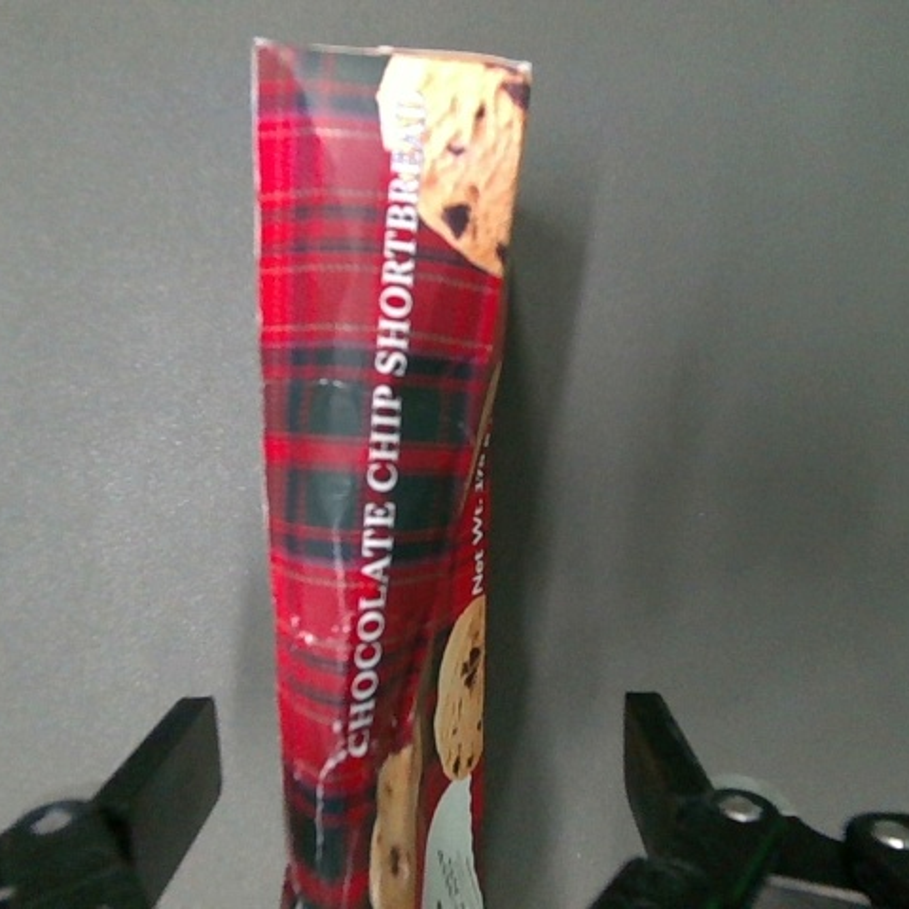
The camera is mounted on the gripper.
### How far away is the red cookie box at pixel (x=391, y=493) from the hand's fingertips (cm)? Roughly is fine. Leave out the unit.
8

